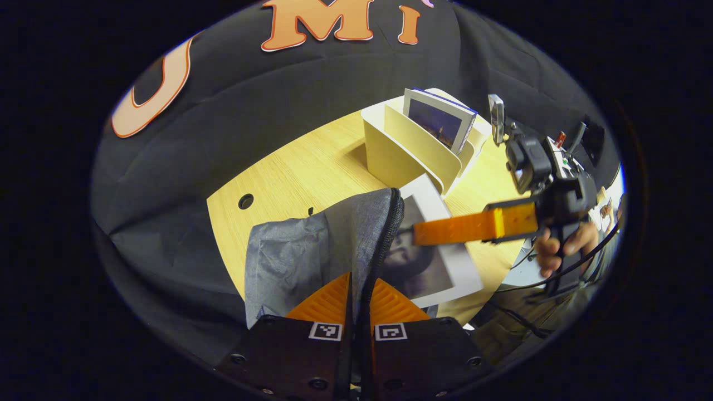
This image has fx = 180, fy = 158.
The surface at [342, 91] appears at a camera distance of 48.9 centimetres.
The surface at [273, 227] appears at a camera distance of 36.7 centimetres.
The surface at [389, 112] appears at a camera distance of 35.4 centimetres.
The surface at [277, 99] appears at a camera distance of 38.0 centimetres.
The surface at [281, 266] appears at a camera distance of 32.0 centimetres.
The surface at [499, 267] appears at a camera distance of 30.1 centimetres.
